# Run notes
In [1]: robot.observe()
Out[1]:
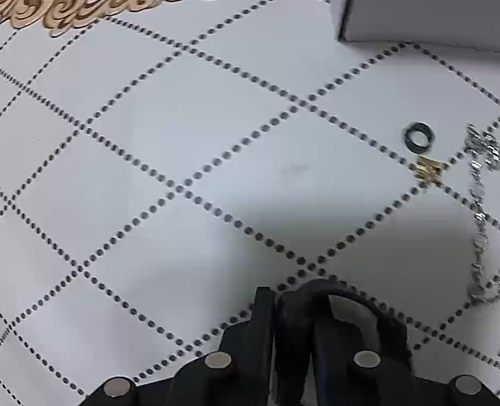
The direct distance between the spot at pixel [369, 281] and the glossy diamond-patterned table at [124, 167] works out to 5 inches.
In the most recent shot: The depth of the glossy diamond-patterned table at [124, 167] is 6 inches.
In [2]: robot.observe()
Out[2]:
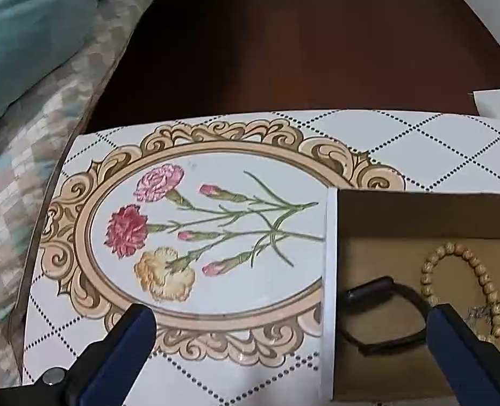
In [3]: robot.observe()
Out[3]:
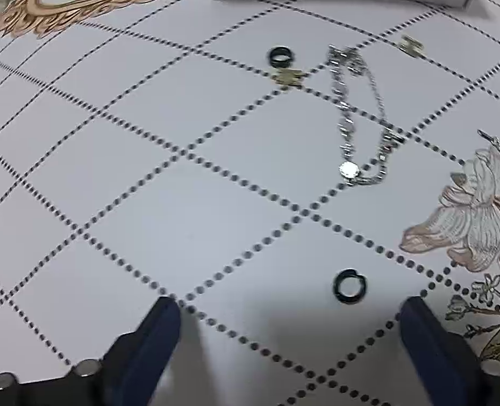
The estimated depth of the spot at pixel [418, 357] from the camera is 3 inches.
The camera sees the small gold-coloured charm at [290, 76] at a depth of 6 inches.
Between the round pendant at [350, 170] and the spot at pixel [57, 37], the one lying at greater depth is the spot at pixel [57, 37].
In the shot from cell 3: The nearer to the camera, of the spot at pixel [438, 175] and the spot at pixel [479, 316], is the spot at pixel [479, 316].
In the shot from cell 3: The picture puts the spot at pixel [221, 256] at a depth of 5 inches.
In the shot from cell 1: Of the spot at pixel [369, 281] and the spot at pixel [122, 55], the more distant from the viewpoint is the spot at pixel [122, 55].
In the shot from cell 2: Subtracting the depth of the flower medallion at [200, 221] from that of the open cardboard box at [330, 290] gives -4 inches.
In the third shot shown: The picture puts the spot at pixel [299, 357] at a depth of 5 inches.
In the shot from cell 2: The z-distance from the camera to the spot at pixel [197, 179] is 11 inches.
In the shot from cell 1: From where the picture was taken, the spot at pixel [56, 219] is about 6 inches away.
